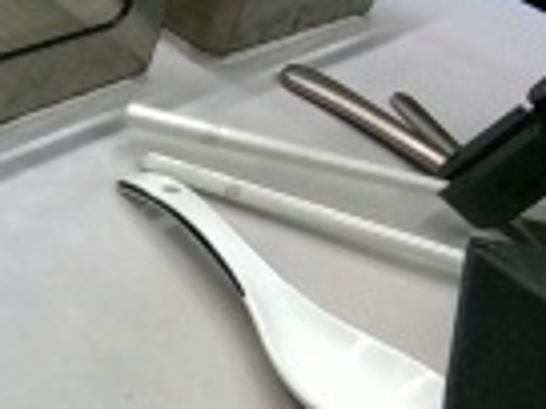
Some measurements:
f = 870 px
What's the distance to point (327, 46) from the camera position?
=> 449 mm.
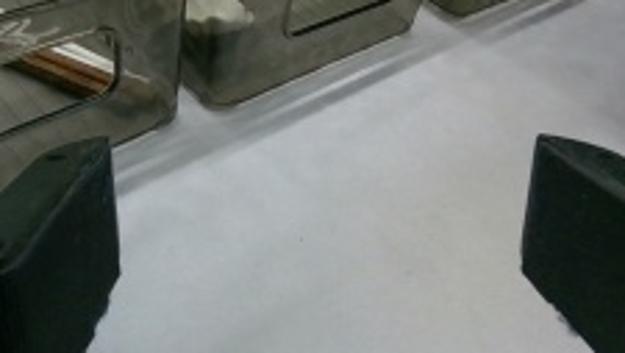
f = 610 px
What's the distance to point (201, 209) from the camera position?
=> 234 mm.
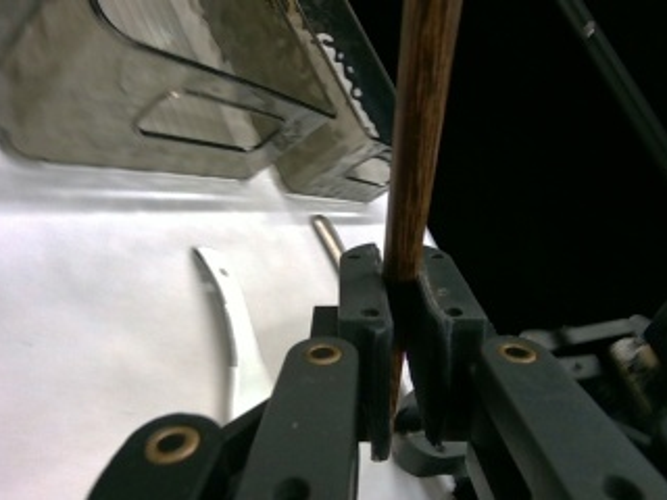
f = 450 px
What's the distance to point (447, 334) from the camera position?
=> 76 mm.
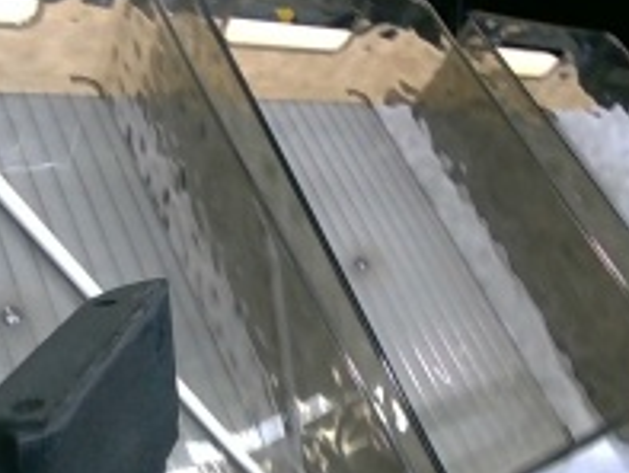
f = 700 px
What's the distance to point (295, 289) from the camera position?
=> 251 mm.
